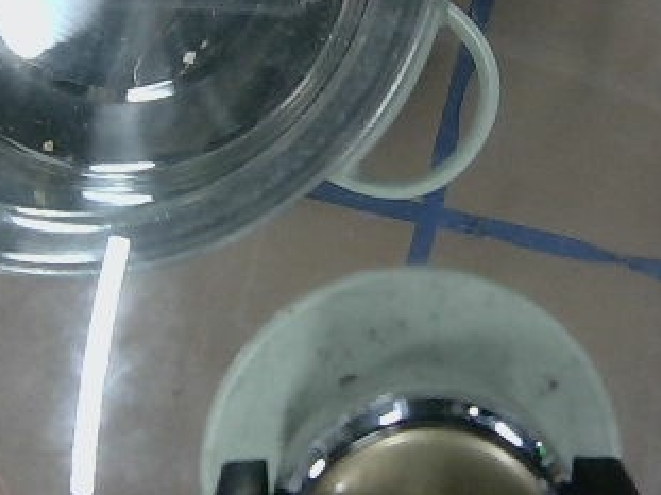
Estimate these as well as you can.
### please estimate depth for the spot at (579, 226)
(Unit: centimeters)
46 cm

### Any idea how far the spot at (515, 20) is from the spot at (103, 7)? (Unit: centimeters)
19 cm

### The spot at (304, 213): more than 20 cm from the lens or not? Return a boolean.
true

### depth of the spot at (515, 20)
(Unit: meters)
0.44 m

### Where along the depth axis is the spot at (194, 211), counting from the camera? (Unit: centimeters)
34 cm

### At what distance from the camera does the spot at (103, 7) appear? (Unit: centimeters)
35 cm

